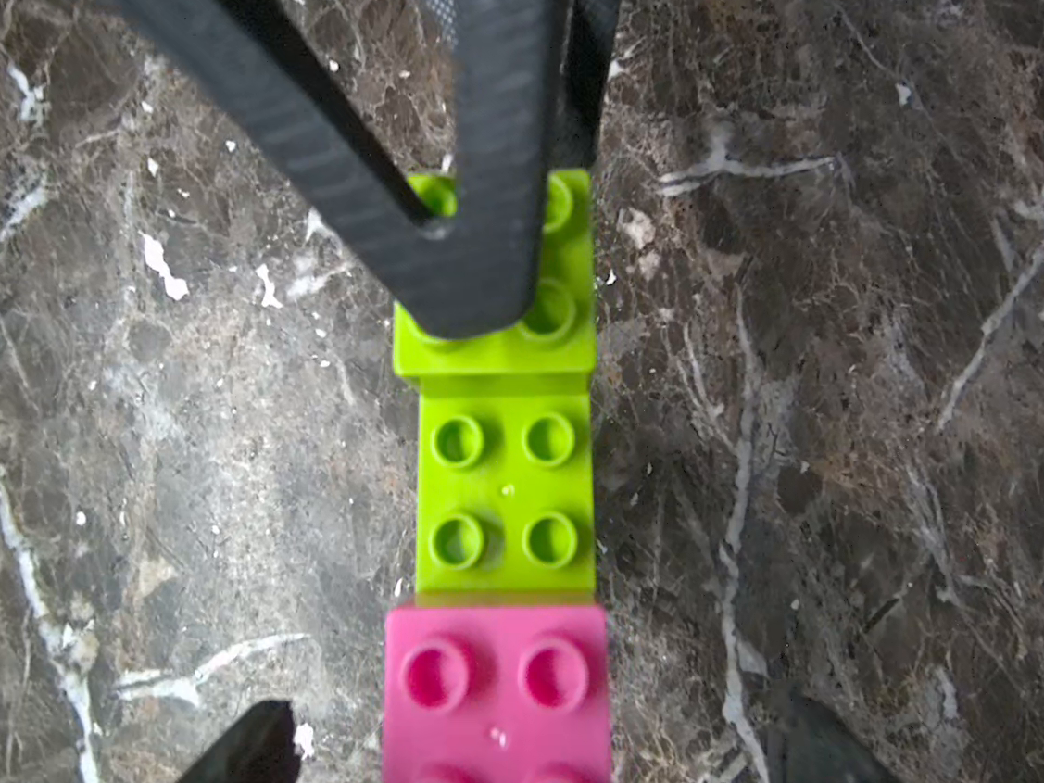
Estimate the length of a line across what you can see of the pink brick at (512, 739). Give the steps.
Real size ≈ 3.0 cm
Opposite edges: (382, 741), (609, 738)
Apparent size = sqrt((609 - 382)^2 + (741 - 738)^2) = 227 px
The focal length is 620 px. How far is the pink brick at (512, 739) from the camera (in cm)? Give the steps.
Distance from the camera = focal length * real size / apparent size = 620 * 3.0 / 227 = 8.2 cm
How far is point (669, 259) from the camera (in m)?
0.248
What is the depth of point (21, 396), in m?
0.249
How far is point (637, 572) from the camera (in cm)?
22.9
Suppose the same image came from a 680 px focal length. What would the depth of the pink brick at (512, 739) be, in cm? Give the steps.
Distance from the camera = focal length * real size / apparent size = 680 * 3.0 / 227 = 9.0 cm
